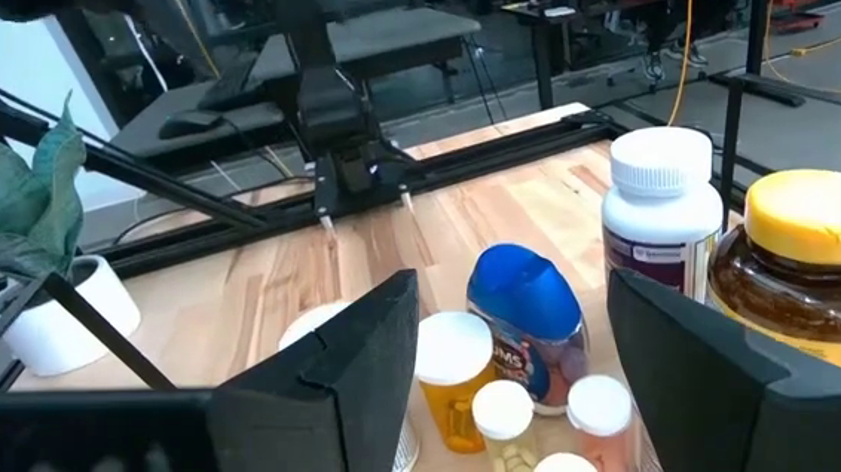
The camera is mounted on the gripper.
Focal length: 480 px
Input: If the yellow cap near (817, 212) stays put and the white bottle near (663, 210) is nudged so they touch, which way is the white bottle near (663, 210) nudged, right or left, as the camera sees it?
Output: Right
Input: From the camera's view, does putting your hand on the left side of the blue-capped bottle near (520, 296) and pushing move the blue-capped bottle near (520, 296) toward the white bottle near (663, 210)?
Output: Yes
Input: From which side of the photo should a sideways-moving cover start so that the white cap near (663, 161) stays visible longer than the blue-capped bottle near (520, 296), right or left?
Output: Left
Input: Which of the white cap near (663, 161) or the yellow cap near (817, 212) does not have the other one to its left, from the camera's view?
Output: The white cap
